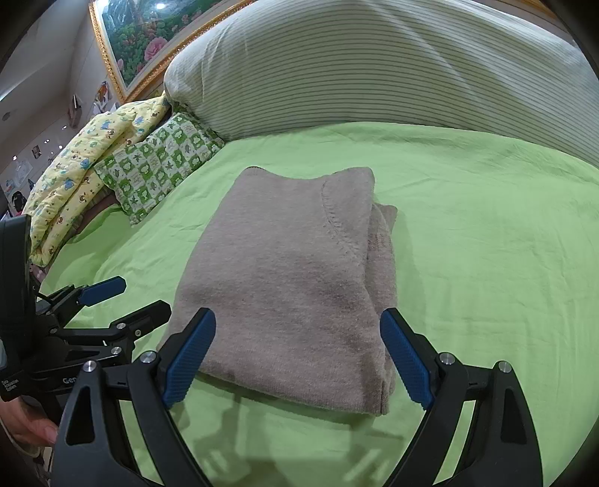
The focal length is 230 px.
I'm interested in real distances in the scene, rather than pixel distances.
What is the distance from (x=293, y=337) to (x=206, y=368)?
83mm

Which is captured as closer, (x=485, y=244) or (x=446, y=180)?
(x=485, y=244)

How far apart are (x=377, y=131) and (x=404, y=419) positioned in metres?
0.43

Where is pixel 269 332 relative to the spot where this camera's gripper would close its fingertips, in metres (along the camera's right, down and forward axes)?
(-0.025, 0.032, 0.044)

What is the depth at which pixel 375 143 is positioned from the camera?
362 millimetres

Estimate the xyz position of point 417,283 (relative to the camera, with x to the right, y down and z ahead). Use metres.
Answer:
(0.117, 0.038, 0.208)

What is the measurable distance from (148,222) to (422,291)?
22.52 inches

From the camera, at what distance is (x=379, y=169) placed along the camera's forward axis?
1.070 feet

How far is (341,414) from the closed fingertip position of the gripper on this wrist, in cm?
11.0

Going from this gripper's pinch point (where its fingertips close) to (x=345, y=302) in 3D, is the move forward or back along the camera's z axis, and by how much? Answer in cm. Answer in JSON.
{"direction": "forward", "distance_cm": 3.6}

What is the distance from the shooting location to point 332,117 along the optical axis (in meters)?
0.41

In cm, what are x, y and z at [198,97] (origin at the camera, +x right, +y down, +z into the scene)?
(-26.5, -39.0, 47.6)

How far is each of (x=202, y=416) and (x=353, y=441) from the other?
0.15 meters

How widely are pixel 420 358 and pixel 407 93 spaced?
1.378 feet

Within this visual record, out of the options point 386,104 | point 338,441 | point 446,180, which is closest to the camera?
point 338,441

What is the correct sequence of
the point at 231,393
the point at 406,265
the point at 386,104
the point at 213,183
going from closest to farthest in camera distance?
1. the point at 231,393
2. the point at 406,265
3. the point at 386,104
4. the point at 213,183

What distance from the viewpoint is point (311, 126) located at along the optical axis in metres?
0.45

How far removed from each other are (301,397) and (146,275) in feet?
1.12

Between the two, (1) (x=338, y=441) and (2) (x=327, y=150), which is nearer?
(1) (x=338, y=441)

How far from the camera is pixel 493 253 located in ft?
0.61

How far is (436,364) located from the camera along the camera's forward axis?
0.07 meters

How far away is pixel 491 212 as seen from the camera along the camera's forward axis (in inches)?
8.36

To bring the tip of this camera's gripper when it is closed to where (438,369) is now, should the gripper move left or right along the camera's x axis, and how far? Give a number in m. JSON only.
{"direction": "right", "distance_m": 0.052}

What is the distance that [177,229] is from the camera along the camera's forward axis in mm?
404

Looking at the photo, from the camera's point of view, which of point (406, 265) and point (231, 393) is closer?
point (231, 393)

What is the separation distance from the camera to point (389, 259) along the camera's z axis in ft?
0.63

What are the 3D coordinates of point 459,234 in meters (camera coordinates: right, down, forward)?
(0.182, -0.012, 0.219)
